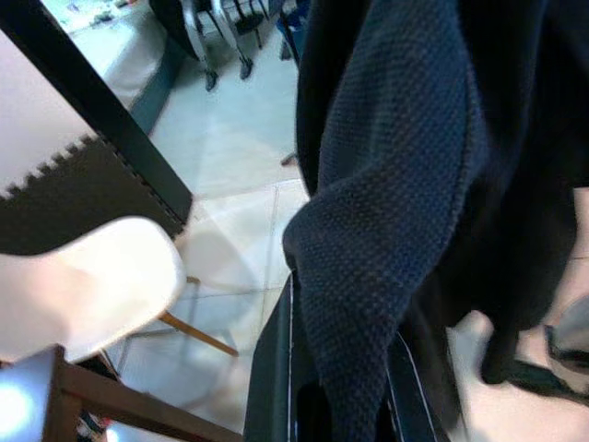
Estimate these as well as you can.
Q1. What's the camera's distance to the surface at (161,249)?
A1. 94 centimeters or so.

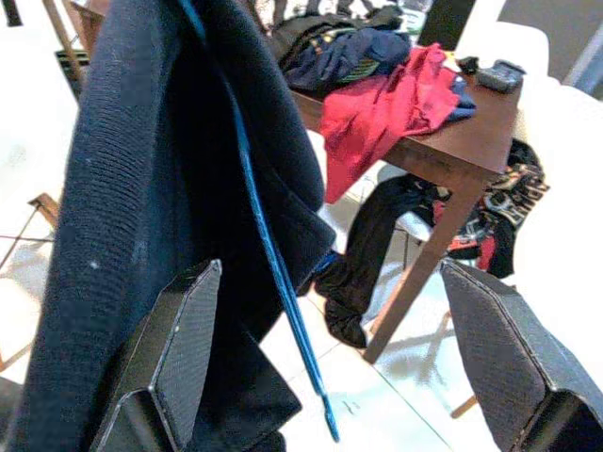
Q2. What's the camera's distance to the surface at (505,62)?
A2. 92 centimeters or so.

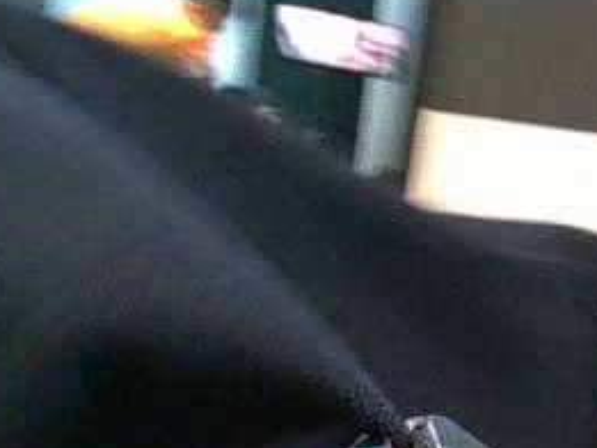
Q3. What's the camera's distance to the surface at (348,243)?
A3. 13 centimeters or so.

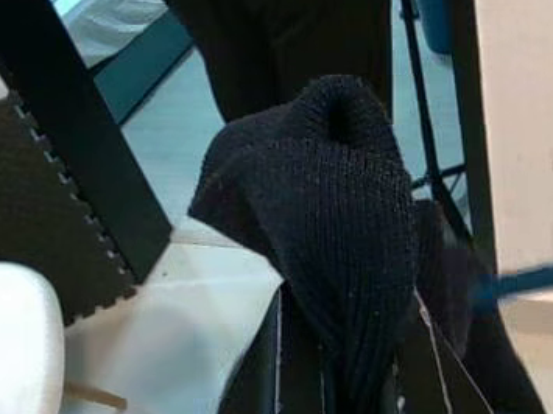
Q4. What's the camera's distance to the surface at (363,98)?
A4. 9 centimeters or so.

